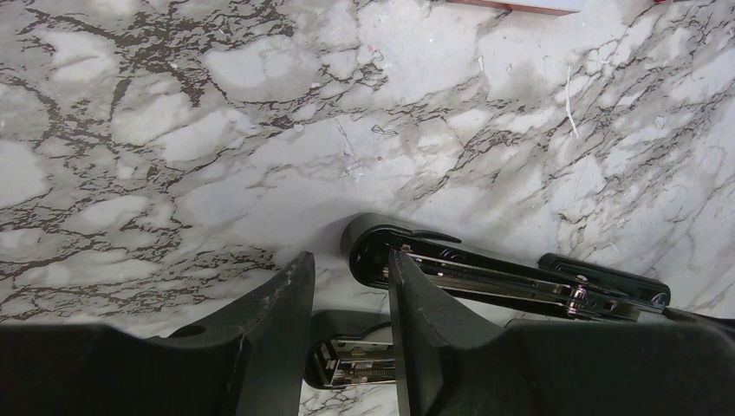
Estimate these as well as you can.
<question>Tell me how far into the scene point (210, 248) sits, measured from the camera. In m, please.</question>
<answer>0.150 m</answer>
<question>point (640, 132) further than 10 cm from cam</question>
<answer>yes</answer>
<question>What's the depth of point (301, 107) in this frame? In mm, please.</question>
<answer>147 mm</answer>
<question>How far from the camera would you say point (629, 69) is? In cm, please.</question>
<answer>21.1 cm</answer>
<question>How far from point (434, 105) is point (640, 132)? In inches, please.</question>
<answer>6.0 in</answer>
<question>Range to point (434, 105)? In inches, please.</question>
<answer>6.7 in</answer>
